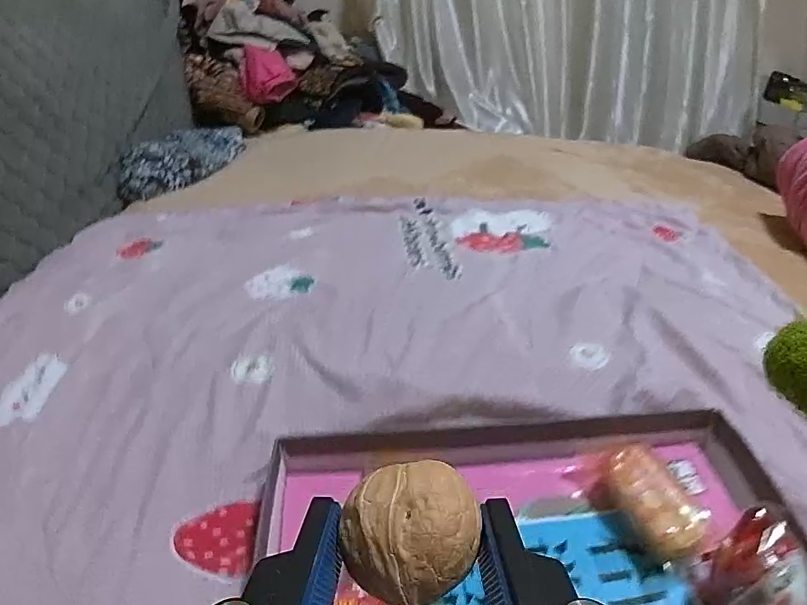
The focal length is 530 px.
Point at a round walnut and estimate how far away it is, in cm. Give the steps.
Pixel: (411, 522)
Edges: (339, 534), (480, 534)
Size in the image = 480 - 339 = 141 px
True size: about 3.0 cm
Depth = focal length * true size / size in the image = 530 * 3.0 / 141 = 11.3 cm
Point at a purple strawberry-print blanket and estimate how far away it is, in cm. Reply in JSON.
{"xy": [75, 471], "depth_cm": 30.5}
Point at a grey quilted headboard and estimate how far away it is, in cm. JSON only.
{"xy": [37, 83], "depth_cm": 63.3}
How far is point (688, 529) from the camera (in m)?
0.257
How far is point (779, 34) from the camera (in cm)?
200.8
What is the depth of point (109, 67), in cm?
86.2
